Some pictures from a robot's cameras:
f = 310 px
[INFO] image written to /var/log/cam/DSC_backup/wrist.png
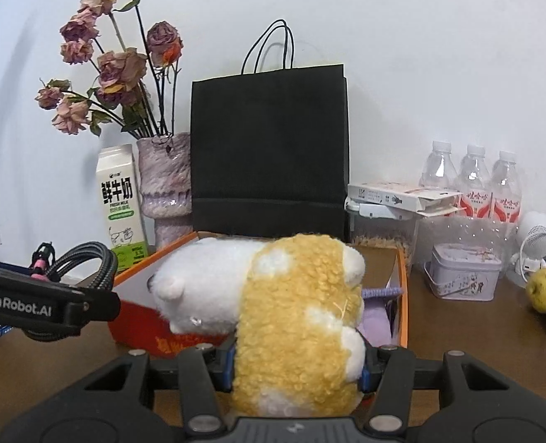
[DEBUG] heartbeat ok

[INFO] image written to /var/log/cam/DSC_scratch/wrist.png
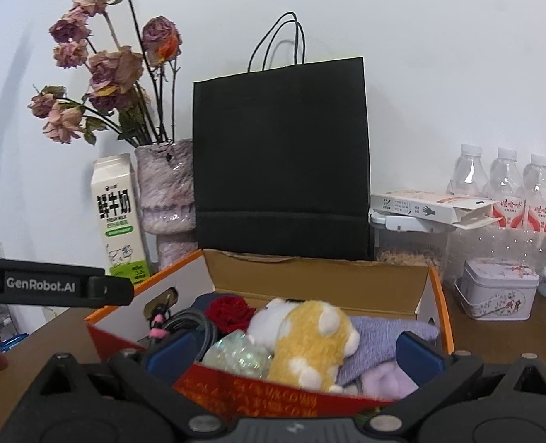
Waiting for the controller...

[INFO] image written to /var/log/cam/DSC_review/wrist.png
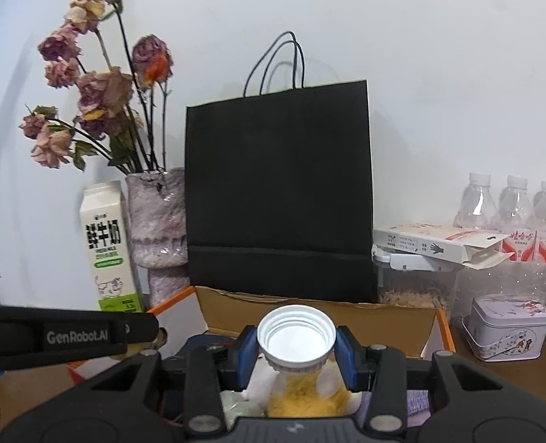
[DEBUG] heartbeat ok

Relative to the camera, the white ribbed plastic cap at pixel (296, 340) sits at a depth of 0.133 meters.
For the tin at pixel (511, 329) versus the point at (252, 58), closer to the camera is the tin at pixel (511, 329).
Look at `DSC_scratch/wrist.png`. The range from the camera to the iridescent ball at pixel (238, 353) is 0.224 meters.
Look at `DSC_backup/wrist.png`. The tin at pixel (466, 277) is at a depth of 0.367 meters.
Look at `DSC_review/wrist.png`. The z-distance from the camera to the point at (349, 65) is 0.415 meters.
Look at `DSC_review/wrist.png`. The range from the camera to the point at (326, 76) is 0.430 meters.
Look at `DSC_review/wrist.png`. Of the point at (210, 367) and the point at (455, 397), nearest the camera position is the point at (455, 397).
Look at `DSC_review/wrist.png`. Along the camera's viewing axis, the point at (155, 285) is 0.461 meters out.
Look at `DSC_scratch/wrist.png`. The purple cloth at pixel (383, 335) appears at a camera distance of 0.227 meters.
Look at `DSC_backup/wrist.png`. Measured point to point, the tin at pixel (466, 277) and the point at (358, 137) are 0.288 meters apart.
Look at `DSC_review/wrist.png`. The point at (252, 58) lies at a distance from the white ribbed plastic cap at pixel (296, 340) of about 0.469 meters.
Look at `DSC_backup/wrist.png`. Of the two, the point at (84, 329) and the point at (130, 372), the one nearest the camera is the point at (130, 372).
